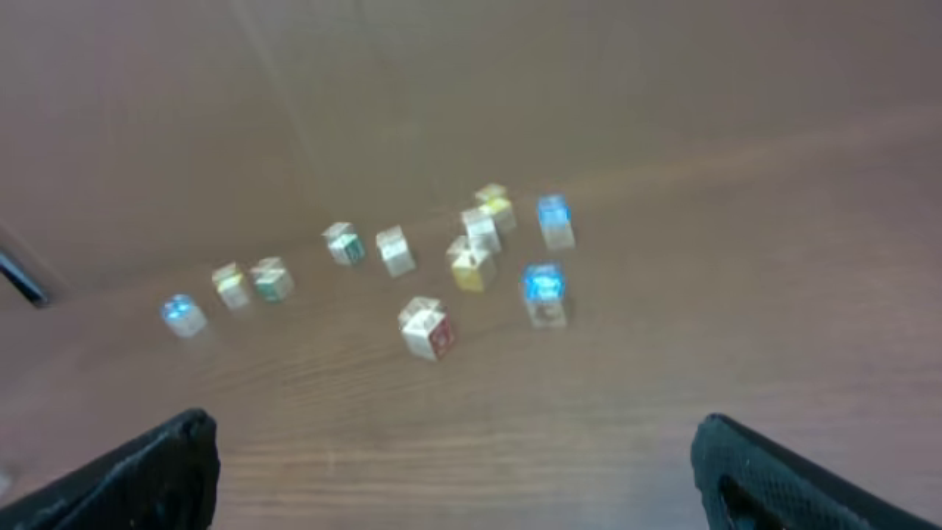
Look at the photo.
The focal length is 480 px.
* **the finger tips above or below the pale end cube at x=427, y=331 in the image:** Below
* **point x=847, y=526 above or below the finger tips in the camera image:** Below
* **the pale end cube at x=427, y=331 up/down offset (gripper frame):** 14.4 cm down
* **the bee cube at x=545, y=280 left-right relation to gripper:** Right
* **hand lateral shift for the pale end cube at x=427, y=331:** 3.4 cm to the left
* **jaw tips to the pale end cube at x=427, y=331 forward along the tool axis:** 26.2 cm
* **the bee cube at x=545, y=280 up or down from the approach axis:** Down
